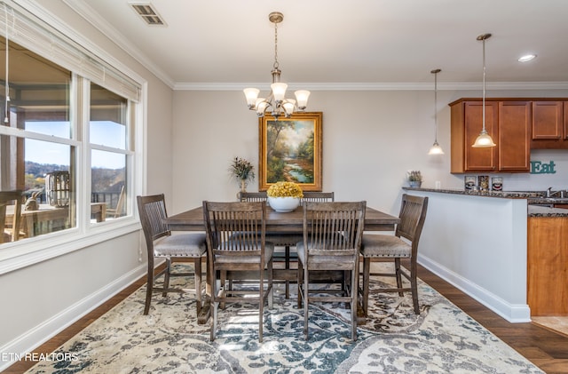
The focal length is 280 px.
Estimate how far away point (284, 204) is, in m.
2.611
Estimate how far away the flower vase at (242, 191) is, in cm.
428.9
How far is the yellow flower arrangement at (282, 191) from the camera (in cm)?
260.7
